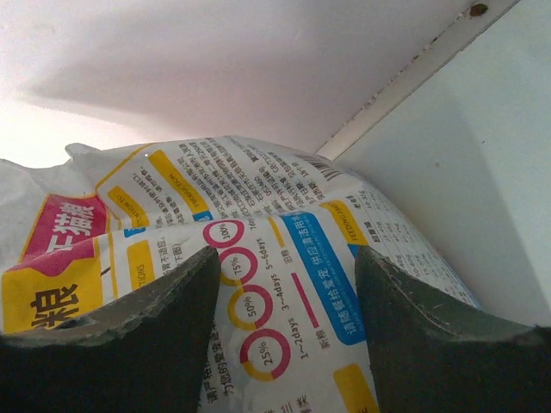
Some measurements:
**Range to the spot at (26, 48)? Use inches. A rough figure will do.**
8 in

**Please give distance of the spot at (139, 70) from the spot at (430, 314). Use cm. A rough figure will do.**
22 cm

